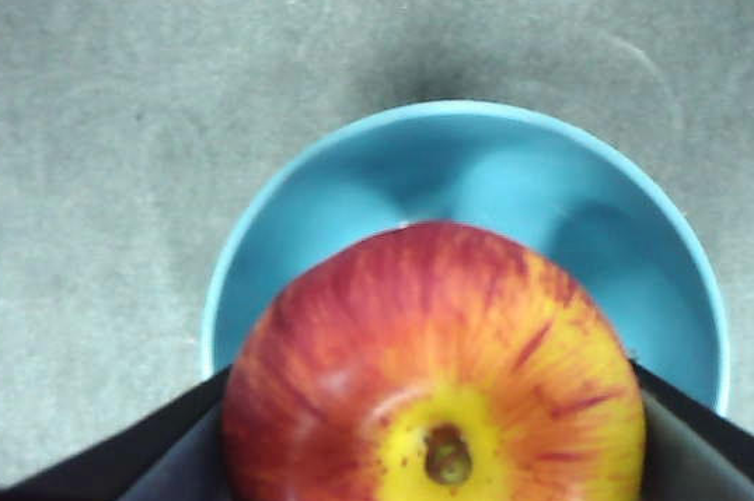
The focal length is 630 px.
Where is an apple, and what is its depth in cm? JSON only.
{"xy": [433, 385], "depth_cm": 8.9}
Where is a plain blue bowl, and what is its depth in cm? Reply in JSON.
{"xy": [510, 171], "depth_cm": 17.3}
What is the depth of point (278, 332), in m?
0.10
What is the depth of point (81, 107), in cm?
20.6
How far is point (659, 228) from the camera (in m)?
0.14
